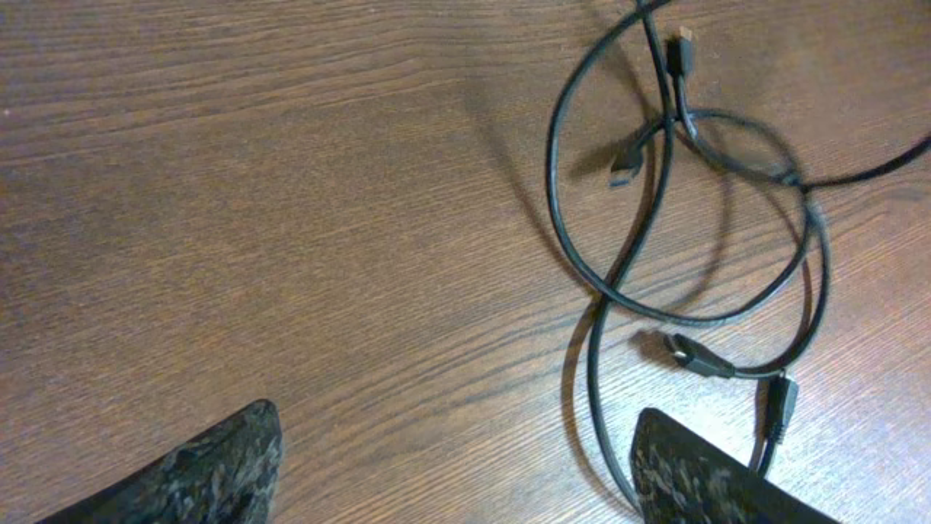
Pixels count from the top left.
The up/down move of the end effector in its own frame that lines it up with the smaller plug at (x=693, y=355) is 9.3 centimetres down.
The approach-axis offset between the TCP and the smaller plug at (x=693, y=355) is 14.7 centimetres.
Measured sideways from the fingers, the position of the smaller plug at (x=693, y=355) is 13.0 centimetres to the right.
